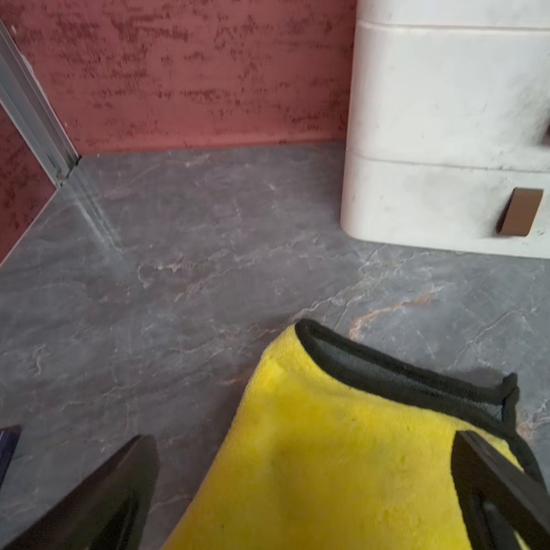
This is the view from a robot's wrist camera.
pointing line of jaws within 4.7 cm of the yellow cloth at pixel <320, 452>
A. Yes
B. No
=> B. No
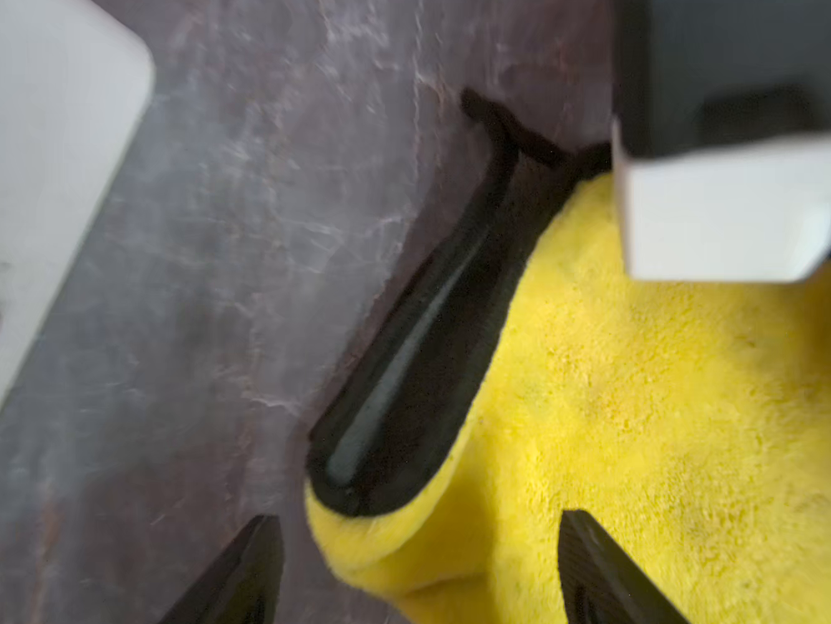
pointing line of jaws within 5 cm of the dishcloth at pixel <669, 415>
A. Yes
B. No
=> B. No
